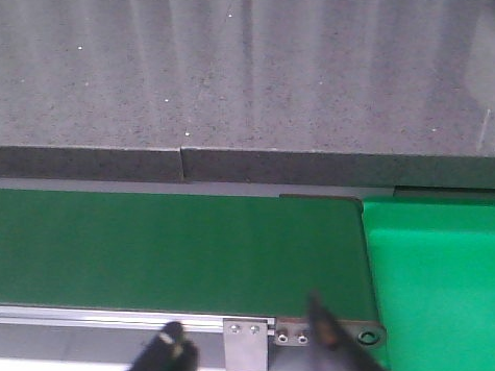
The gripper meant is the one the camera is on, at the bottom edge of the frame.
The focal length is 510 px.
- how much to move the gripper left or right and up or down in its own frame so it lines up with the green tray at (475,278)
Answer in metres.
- It's 0.224 metres right and 0.164 metres down in the gripper's frame.
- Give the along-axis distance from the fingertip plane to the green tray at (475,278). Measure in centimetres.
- 35.2 centimetres in the pointing direction.
